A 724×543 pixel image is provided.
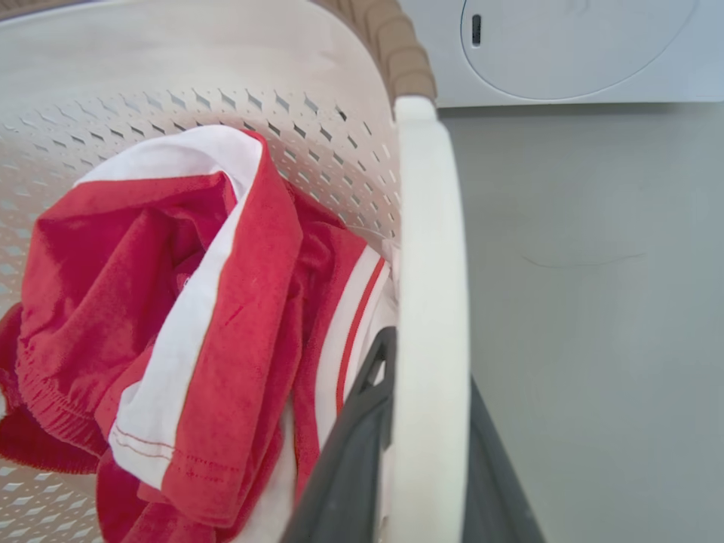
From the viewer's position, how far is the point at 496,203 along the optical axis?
24.3 cm

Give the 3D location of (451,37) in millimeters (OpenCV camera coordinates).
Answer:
(52, -136, 218)

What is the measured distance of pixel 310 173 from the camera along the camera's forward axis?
0.20 m

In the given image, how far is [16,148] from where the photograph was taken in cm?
21.7

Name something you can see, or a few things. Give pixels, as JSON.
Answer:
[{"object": "white appliance", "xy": [602, 53]}]

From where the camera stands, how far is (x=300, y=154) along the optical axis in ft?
0.63

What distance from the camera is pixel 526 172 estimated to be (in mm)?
240

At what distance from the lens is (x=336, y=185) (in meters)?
0.20

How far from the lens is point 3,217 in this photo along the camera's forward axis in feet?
0.78

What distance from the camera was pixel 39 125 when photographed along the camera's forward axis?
0.21 metres

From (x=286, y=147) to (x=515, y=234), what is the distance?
14.7cm

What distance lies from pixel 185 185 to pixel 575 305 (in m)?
0.22

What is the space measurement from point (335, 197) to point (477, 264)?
0.10 m

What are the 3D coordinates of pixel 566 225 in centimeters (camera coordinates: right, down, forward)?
(12.9, -2.9, 22.1)

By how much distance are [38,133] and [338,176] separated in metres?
0.16
